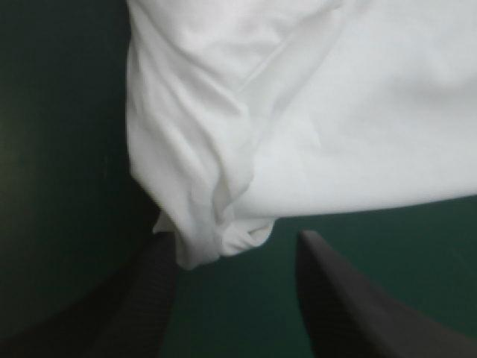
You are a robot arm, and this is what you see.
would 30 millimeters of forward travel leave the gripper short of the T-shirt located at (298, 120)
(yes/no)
Yes
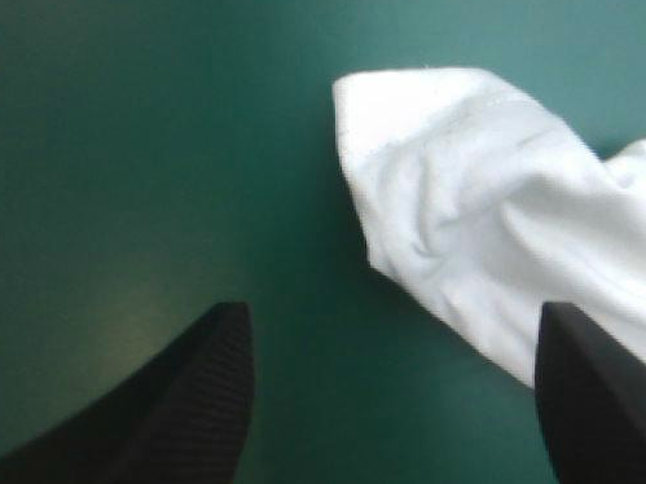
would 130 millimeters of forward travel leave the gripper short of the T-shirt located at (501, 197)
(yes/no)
No
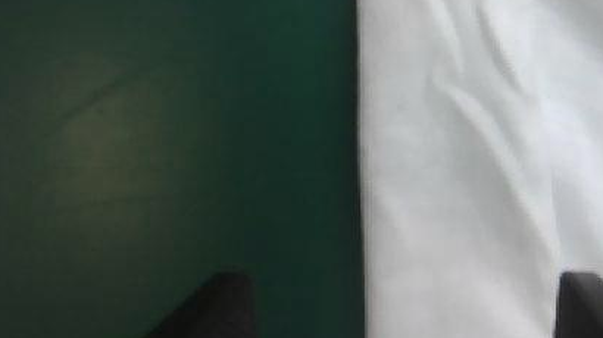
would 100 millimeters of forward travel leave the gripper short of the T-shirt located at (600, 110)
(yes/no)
No
